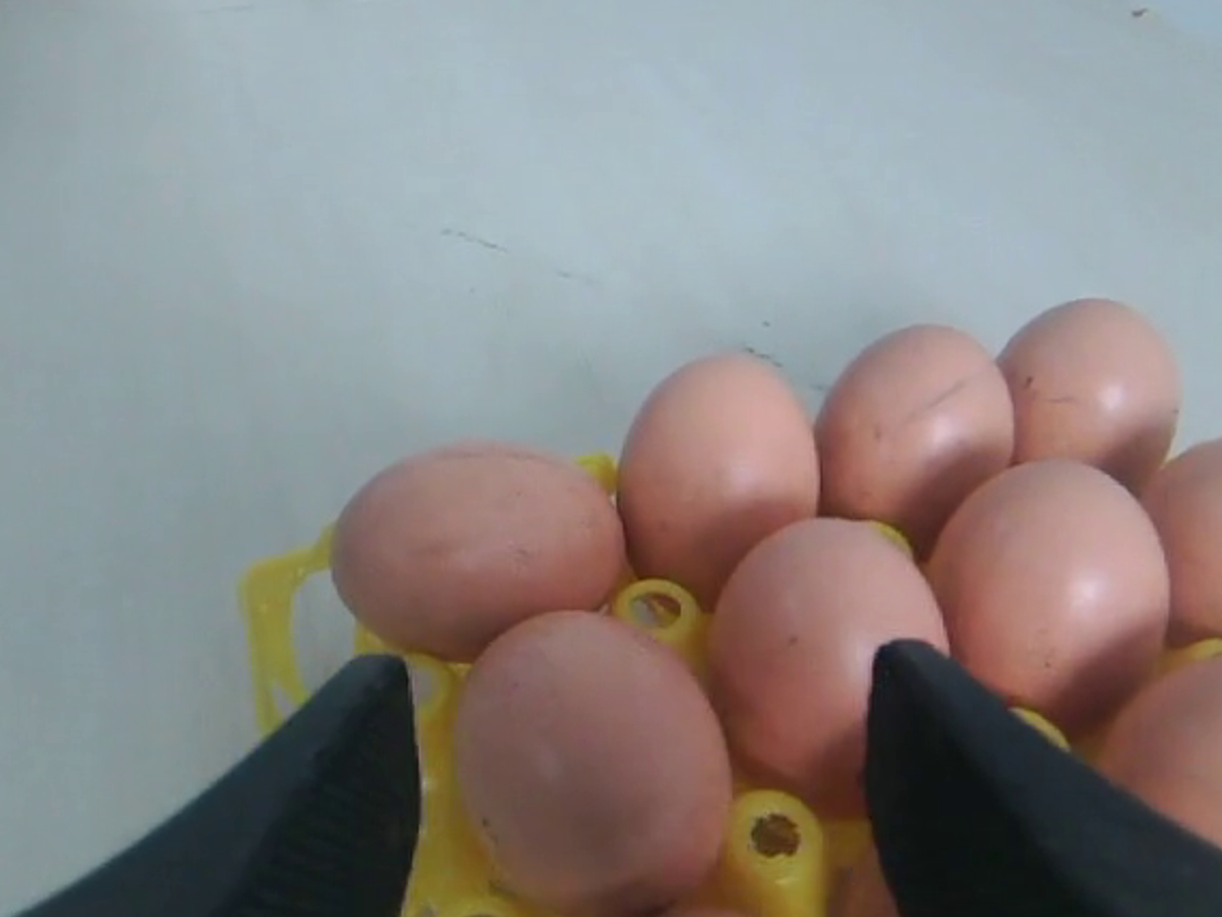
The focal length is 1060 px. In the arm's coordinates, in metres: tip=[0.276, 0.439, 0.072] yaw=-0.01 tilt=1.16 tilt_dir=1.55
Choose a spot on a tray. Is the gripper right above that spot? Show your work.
Tray: at (288, 602)
Spot straight below the gripper: (623, 894)
Gap right in the picture ~ -0.068 m
Gap up in the picture ~ 0.069 m
Picture right, in the arm's axes = (cos(yaw), sin(yaw)) = (cos(-0.01), sin(-0.01)) = (1.000, -0.010)
Picture up, in the arm's axes = (-sin(yaw), cos(yaw)) = (0.010, 1.000)
Move = gap right * picture right + gap up * picture up = -0.068 * (1.000, -0.010) + 0.069 * (0.010, 1.000) = (-0.067, 0.070) m
Goal = tip + move = (0.276, 0.439) + (-0.067, 0.070) = (0.209, 0.509) m
Distance to move = sqrt((-0.067)**2 + 0.070**2) = 0.097 m
Lined up (within 0.02 m)? 0.097 >= 0.02, so no
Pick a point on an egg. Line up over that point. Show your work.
Egg: at (587, 763)
Spot straight below the gripper: (623, 894)
Gap right in the picture ~ -0.006 m
Gap up in the picture ~ 0.016 m
Picture right, in the arm's axes = (cos(yaw), sin(yaw)) = (cos(-0.01), sin(-0.01)) = (1.000, -0.010)
Picture up, in the arm's axes = (-sin(yaw), cos(yaw)) = (0.010, 1.000)
Move = gap right * picture right + gap up * picture up = -0.006 * (1.000, -0.010) + 0.016 * (0.010, 1.000) = (-0.006, 0.016) m
Goal = tip + move = (0.276, 0.439) + (-0.006, 0.016) = (0.270, 0.455) m
Distance to move = sqrt((-0.006)**2 + 0.016**2) = 0.017 m
Lined up to begin with (within 0.02 m)? 0.017 < 0.02, so yes
